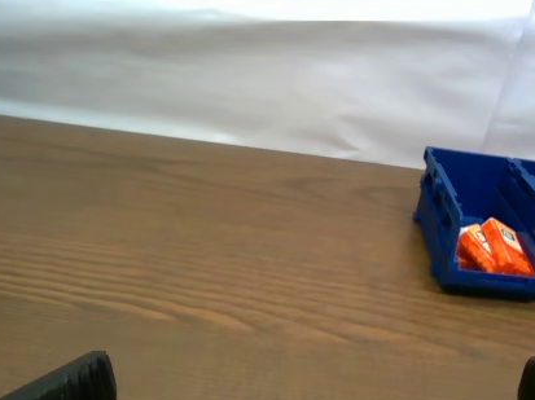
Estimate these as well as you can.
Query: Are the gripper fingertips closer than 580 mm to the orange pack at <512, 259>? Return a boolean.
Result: True
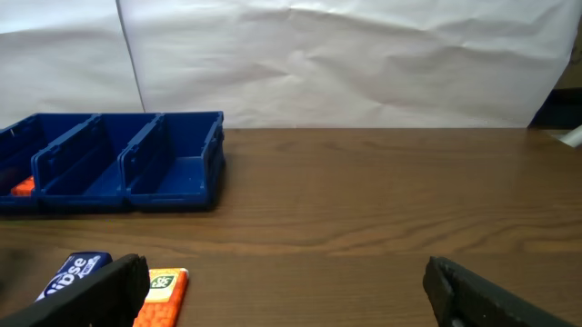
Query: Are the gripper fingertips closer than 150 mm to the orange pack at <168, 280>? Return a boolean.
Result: False
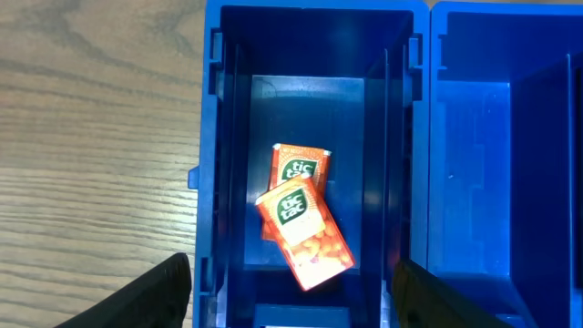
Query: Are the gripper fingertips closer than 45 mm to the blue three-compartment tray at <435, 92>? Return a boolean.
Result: False
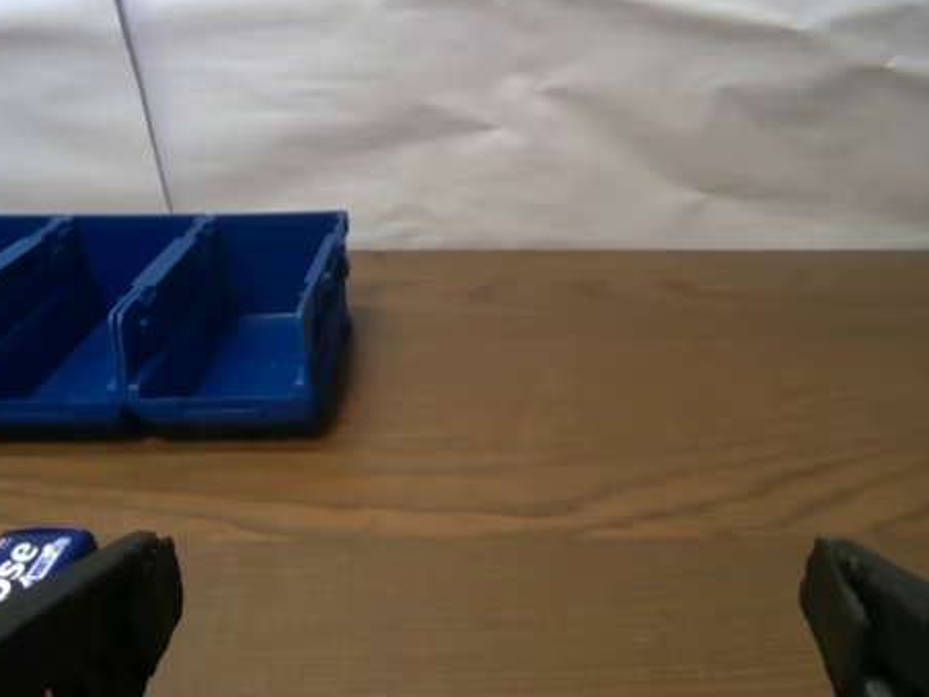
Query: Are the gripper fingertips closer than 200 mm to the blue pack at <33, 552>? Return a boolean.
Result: False
